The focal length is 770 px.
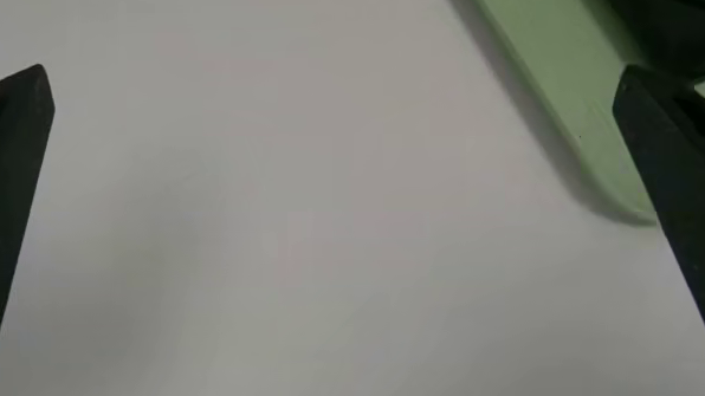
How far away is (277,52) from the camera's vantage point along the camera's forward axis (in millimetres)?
314

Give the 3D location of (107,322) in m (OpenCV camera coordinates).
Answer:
(-0.097, 0.049, 0.300)

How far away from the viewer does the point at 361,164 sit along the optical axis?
1.013ft

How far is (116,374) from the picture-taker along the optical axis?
0.30 m

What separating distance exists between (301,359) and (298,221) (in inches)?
2.07

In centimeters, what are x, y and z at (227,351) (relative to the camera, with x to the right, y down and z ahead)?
(-4.9, 5.9, 29.9)

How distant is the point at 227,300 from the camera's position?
0.30 m

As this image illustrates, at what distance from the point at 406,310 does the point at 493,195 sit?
0.185ft

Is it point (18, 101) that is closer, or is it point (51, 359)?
point (18, 101)

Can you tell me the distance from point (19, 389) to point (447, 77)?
0.21 meters

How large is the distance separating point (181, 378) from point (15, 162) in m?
0.21

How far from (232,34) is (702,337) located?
21.6cm

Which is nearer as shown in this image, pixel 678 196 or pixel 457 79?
pixel 678 196

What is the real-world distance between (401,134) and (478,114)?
32 mm

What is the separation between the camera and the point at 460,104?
0.31 meters

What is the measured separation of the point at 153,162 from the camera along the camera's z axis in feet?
1.01

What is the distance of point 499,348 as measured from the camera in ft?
0.99

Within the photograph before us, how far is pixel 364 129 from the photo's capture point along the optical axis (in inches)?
12.22

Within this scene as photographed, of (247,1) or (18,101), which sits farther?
(247,1)

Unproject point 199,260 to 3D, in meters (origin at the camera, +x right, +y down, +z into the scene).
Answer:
(-0.061, 0.025, 0.303)

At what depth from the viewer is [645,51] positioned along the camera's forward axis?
0.31 metres
